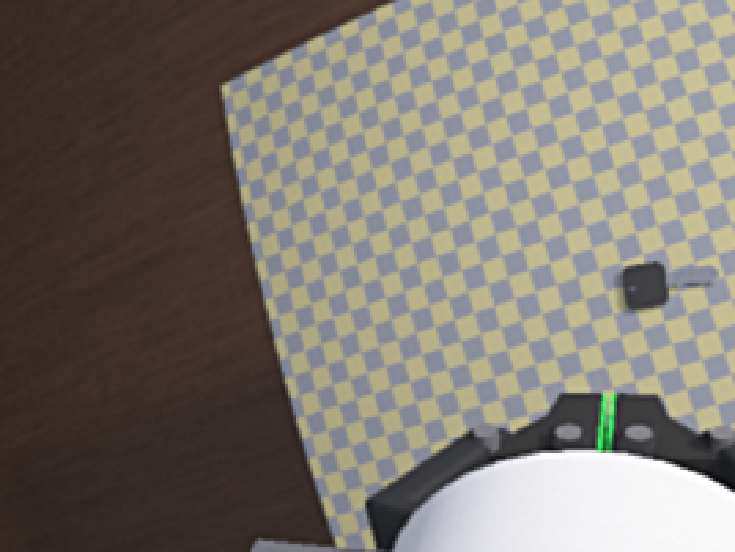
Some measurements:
The camera sees the key at column 659, row 281 at a depth of 0.373 metres.
Seen from the camera, the surface at column 176, row 350 lies at a depth of 1.536 metres.
Out of the surface at column 418, row 363 and the surface at column 316, row 9, the one further from the camera is the surface at column 316, row 9.
The estimated distance from the surface at column 176, row 350 to the key at column 659, row 281 is 1.267 metres.
The real-world distance between the surface at column 418, row 363 and the surface at column 689, row 160 is approximately 0.168 metres.
Given the surface at column 591, row 262 and the surface at column 338, row 226, the farther one from the lens is the surface at column 338, row 226.
The surface at column 689, row 160 has a depth from the camera of 0.373 metres.
Along the camera's viewing axis, the surface at column 17, row 130 is 1.796 metres out.
